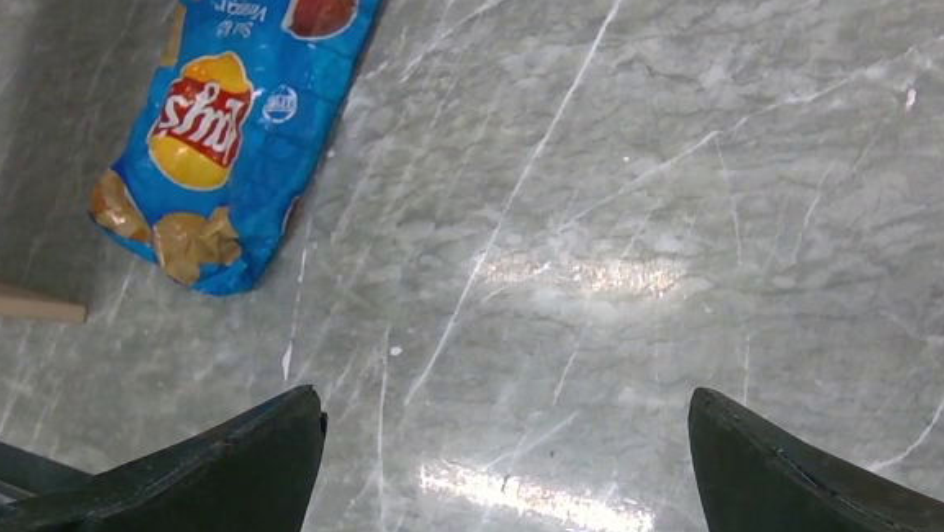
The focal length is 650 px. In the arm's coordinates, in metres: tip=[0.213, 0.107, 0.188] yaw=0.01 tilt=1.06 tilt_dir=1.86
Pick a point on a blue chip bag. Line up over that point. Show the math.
Blue chip bag: pixel (275, 12)
Spot straight below the gripper: (686, 403)
Offset right in the picture: about -0.256 m
Offset up in the picture: about 0.257 m
Picture right, in the arm's axes = (cos(yaw), sin(yaw)) = (cos(0.01), sin(0.01)) = (1.000, 0.010)
Picture up, in the arm's axes = (-sin(yaw), cos(yaw)) = (-0.010, 1.000)
Move = offset right * picture right + offset up * picture up = -0.256 * (1.000, 0.010) + 0.257 * (-0.010, 1.000) = (-0.259, 0.254) m
New position = tip + move = (0.213, 0.107) + (-0.259, 0.254) = (-0.046, 0.361) m
Length of the move = sqrt((-0.259)^2 + 0.254^2) = 0.363 m
Already lined up (within 0.02 m)? 0.363 >= 0.02, so no
